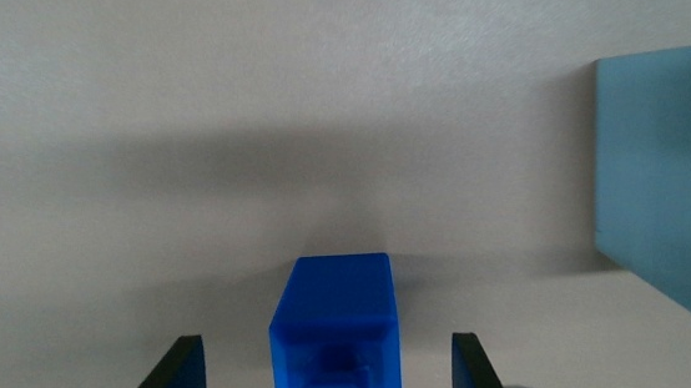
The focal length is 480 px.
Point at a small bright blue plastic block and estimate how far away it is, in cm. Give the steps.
Pixel: (338, 346)
Edges: (271, 352), (400, 345)
Size in pixels = √((400 − 271)² + (352 − 345)²) = 129 px
Physical size ≈ 4.4 cm
Distance = focal length × physical size ÷ size in pixels = 480 × 4.4 ÷ 129 = 16.4 cm
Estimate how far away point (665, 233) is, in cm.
17.0
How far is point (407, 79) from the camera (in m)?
0.216
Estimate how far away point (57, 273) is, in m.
0.231
